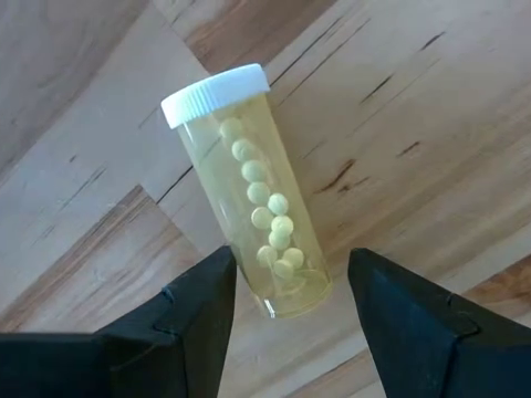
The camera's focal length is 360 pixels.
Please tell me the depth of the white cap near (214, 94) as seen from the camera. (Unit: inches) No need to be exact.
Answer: Maybe 3 in.
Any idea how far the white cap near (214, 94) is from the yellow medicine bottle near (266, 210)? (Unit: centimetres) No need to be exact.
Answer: The distance is about 3 cm.
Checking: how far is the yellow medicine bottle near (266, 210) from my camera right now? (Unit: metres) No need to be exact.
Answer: I'd estimate 0.09 m.
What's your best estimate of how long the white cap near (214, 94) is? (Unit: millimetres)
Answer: I'd put the white cap near (214, 94) at 27 mm.
